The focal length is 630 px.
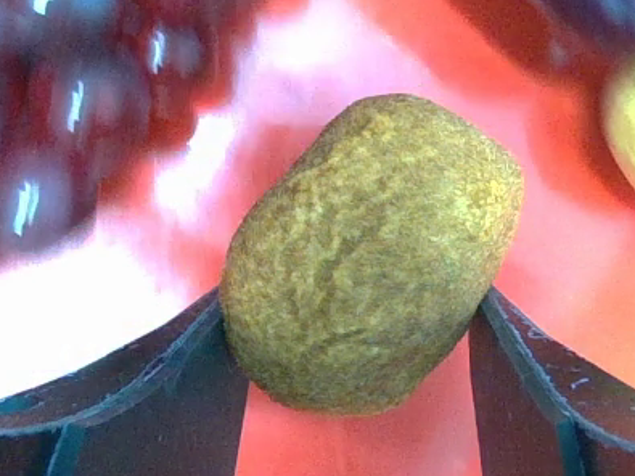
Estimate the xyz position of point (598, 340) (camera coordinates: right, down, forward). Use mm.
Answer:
(84, 31, 181)

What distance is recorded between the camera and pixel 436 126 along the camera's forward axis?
0.373ft

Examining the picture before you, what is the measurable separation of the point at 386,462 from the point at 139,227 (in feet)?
0.312

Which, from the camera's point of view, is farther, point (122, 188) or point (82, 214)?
point (122, 188)

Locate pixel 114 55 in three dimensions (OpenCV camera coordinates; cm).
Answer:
(-3.6, -3.2, 11.5)

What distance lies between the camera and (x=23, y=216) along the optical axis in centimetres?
11.7

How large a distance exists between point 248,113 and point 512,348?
0.096 metres

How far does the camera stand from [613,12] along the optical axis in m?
0.115

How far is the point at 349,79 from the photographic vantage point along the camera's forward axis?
16.5 centimetres

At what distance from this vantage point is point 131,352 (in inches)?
3.98

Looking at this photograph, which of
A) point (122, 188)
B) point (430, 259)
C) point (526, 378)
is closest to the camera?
point (526, 378)

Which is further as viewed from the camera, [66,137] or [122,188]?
[122,188]

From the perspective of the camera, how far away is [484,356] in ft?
0.397

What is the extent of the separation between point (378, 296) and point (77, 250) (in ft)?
0.304

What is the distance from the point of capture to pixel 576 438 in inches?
2.47

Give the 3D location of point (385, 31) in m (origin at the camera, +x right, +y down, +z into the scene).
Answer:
(0.018, -0.055, 0.164)

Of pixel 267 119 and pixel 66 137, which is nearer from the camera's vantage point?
pixel 66 137

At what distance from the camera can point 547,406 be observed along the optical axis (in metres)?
0.076

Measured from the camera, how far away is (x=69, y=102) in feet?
0.362

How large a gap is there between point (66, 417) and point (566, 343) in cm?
14.8

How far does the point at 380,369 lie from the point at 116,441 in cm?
5.0

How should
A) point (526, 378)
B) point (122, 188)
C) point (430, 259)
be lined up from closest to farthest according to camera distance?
point (526, 378) → point (430, 259) → point (122, 188)

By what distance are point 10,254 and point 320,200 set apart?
2.32 inches
